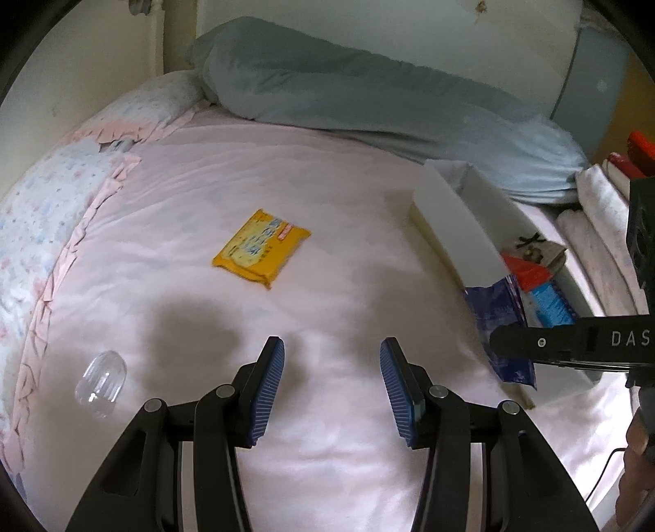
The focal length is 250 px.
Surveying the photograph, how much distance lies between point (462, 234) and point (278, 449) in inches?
11.21

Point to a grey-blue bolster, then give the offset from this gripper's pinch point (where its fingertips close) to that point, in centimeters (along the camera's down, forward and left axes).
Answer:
[348, 98], offset (-44.2, 33.0, -3.6)

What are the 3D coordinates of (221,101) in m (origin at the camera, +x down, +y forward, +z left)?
(-0.511, 0.542, 0.316)

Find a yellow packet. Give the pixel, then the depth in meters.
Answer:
(261, 245), 0.276 meters

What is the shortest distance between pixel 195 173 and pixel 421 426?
47.3 cm

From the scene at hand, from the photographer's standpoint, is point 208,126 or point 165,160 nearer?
point 165,160

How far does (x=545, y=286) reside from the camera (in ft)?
0.686

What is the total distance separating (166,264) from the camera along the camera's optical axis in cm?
26.0

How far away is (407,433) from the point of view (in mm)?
71

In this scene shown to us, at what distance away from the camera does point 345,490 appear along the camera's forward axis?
157 millimetres

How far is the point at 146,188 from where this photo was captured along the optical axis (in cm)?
34.1

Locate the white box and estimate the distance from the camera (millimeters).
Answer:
(450,222), 274 millimeters

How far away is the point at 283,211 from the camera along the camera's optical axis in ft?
1.115

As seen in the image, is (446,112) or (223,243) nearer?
(223,243)

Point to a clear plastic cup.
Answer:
(101, 382)

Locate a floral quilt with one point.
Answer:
(46, 213)

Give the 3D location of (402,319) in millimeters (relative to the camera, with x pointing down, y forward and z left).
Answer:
(43, 267, -76)

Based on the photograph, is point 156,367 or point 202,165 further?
point 202,165

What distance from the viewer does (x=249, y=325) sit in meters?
0.236

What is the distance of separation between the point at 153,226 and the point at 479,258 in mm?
419

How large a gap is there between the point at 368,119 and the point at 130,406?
0.631m

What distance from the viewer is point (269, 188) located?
0.369 metres
